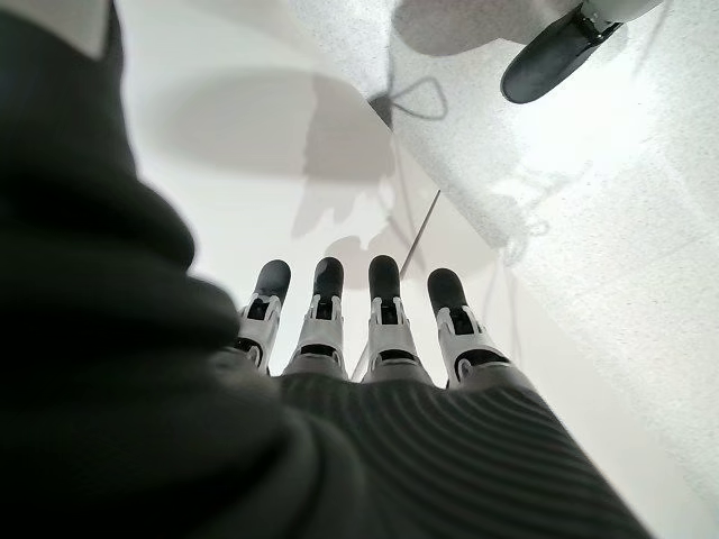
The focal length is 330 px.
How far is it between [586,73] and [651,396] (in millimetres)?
528

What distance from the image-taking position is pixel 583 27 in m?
0.37

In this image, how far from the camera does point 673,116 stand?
41.7 cm

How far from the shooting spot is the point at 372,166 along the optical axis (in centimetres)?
40.4

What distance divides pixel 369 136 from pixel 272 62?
139 millimetres

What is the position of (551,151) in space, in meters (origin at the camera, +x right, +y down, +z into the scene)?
(0.319, -0.176, 0.480)

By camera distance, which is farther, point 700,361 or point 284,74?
point 700,361

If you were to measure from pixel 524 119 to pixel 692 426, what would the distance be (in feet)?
1.93

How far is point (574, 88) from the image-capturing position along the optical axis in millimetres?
444

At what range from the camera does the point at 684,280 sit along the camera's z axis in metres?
0.48

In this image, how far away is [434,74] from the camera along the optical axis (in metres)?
0.49

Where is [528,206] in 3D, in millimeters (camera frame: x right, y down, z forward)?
(307, -104, 516)

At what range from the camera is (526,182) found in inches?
19.90

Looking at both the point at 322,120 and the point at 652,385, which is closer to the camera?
the point at 322,120

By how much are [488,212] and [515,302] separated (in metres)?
0.16

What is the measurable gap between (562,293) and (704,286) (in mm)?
187

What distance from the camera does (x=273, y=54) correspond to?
37.5 centimetres

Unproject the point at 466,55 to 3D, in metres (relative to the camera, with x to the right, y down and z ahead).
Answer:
(0.192, -0.308, 0.469)

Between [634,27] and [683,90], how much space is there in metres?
0.10

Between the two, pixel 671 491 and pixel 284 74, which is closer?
pixel 284 74

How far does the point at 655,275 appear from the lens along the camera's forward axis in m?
0.49
